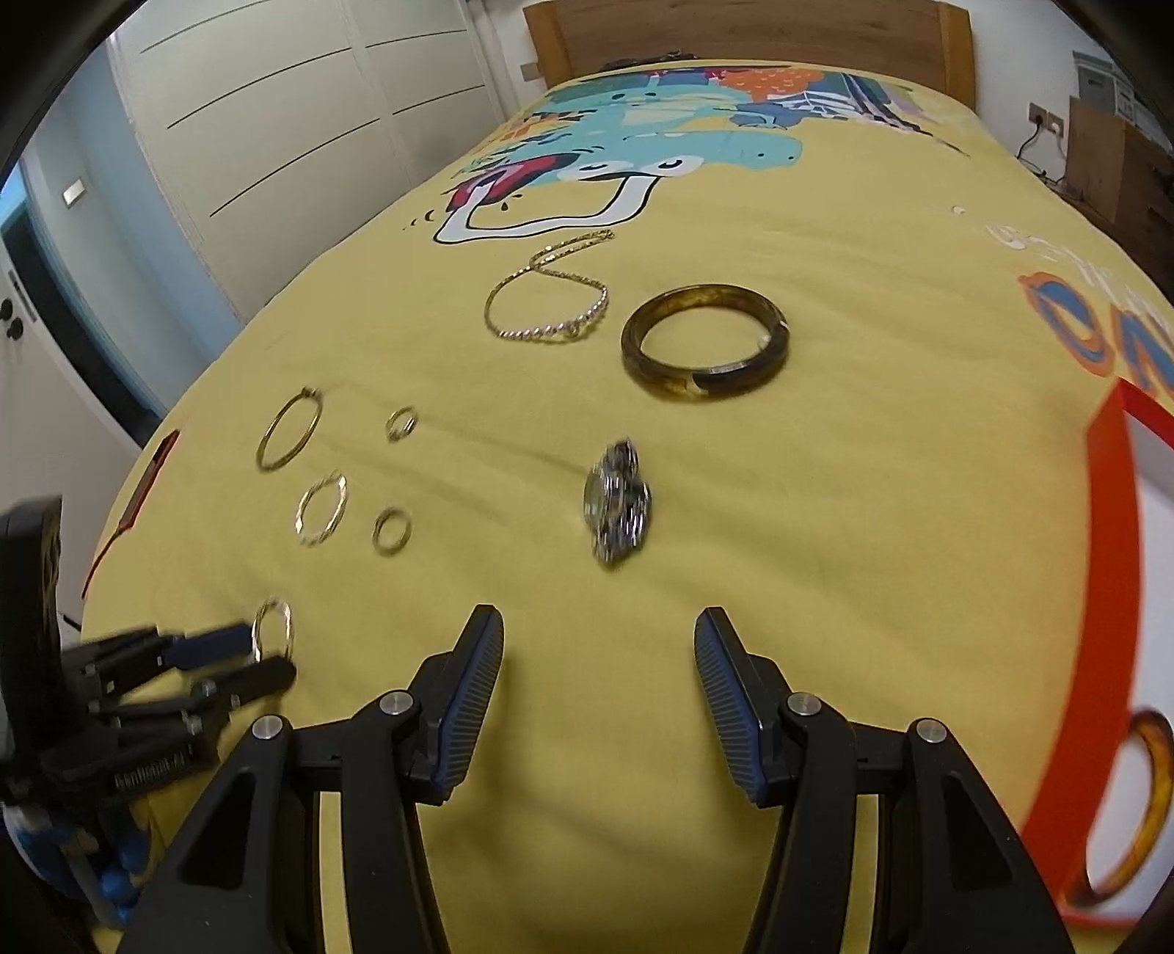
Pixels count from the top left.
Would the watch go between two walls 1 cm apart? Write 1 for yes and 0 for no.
0

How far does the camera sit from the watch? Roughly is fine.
16 cm

